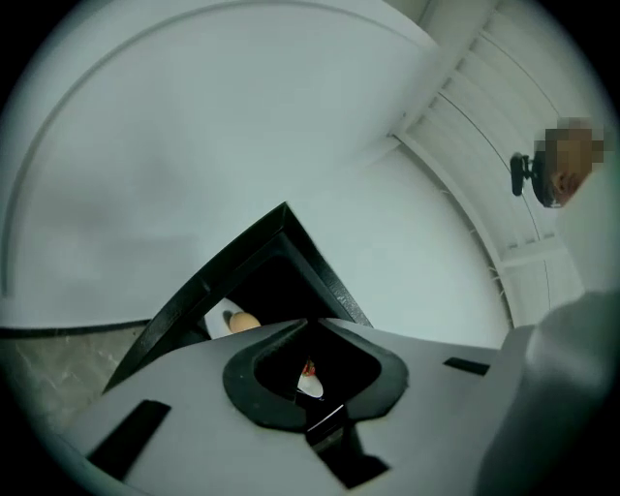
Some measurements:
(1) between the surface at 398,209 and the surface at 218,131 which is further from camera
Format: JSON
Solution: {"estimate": "surface at 398,209"}
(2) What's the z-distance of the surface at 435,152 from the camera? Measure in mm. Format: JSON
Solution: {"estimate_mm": 1150}
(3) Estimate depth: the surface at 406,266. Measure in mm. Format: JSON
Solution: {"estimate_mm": 1004}
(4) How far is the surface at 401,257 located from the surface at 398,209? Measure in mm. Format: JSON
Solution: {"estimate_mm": 401}
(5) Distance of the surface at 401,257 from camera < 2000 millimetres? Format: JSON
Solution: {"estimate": true}
